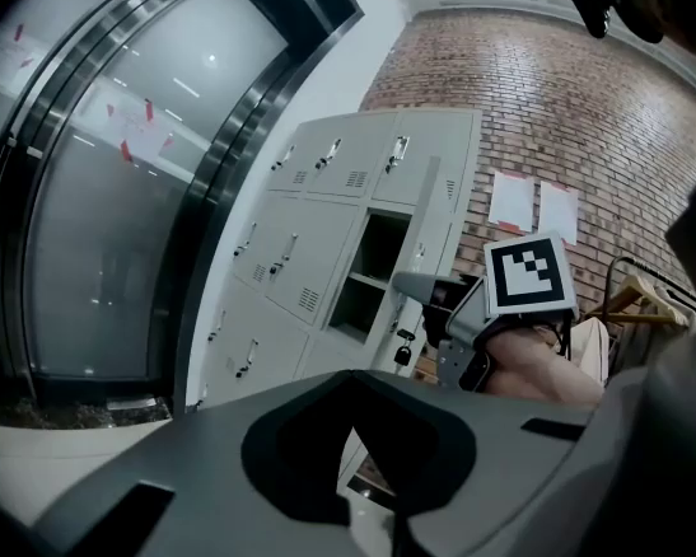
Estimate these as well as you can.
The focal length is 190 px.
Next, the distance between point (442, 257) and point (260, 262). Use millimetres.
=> 686 millimetres
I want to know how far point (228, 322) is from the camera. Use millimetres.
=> 805 millimetres
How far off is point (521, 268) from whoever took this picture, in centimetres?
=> 11.4 centimetres
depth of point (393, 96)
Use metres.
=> 1.169 metres
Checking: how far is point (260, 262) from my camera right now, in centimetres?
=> 76.8 centimetres
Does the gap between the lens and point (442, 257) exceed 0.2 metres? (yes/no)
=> yes
